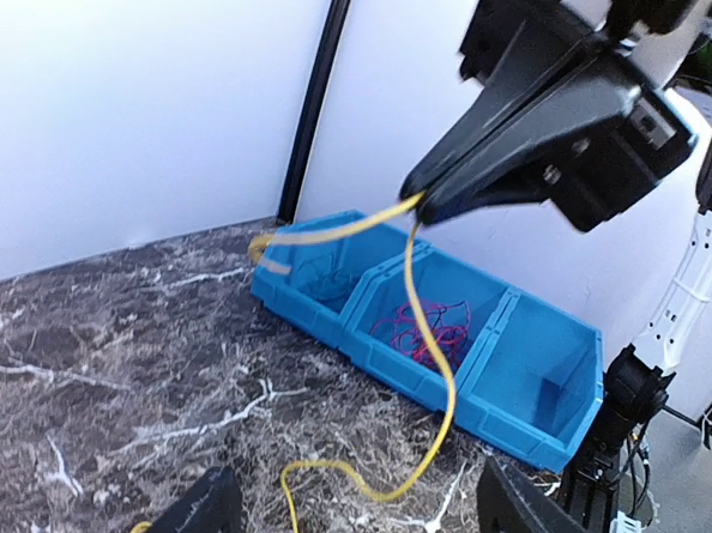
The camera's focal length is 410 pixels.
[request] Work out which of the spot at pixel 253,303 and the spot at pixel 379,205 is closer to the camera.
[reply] The spot at pixel 253,303
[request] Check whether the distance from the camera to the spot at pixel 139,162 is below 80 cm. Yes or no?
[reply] Yes
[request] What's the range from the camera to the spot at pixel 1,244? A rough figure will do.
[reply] 43 cm
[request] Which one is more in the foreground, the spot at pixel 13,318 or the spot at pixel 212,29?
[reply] The spot at pixel 13,318
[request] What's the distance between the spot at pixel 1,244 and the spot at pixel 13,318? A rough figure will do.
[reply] 14 cm
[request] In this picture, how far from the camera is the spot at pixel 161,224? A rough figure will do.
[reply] 68 cm
